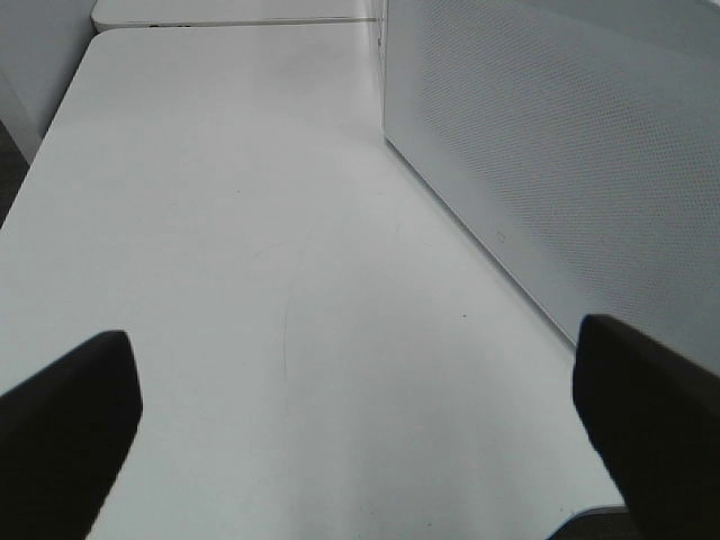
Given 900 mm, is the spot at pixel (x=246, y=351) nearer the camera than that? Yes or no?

Yes.

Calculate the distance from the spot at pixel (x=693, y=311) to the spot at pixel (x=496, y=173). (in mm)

Around 157 mm.

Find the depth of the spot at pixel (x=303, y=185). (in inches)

Around 20.0 in.

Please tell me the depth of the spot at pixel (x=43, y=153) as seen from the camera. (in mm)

Around 542 mm.

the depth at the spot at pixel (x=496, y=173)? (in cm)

Around 39.8 cm.

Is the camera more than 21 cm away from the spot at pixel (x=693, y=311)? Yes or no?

Yes.

